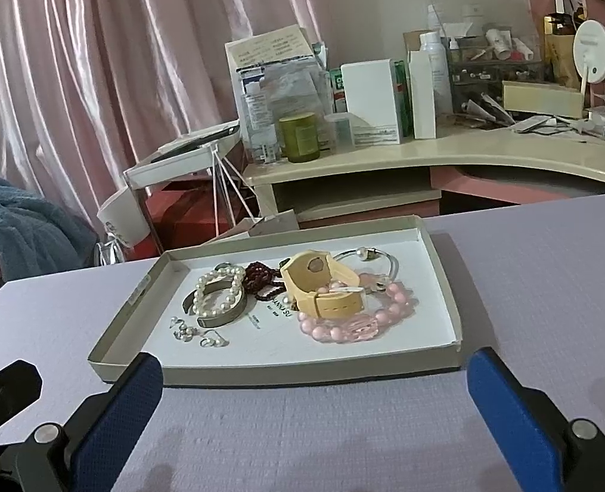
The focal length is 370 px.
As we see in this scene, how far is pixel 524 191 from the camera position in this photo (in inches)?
23.70

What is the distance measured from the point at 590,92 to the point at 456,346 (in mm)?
914

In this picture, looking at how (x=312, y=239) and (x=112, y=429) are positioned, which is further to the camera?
(x=312, y=239)

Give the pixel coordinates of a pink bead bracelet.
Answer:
(363, 322)

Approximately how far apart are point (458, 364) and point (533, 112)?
0.823 m

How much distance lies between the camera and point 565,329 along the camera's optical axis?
0.222 m

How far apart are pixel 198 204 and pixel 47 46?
2.707 ft

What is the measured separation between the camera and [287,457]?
19.7cm

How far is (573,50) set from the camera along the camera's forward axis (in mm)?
681

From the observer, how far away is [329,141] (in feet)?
2.591

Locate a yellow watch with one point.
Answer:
(322, 287)

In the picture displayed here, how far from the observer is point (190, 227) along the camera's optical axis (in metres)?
0.770

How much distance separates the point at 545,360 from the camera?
20.6cm

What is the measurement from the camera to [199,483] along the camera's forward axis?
0.615 ft

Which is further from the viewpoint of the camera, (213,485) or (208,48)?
(208,48)

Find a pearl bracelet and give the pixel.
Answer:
(219, 293)

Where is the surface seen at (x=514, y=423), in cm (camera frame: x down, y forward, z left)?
(4.2, 6.8, -4.9)

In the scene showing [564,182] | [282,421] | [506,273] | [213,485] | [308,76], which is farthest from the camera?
[308,76]

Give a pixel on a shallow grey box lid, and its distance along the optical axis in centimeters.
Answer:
[126,325], 33.1 centimeters

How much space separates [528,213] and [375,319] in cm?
25.2

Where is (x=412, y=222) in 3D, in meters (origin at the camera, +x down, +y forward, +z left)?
(-0.025, 0.377, -0.116)
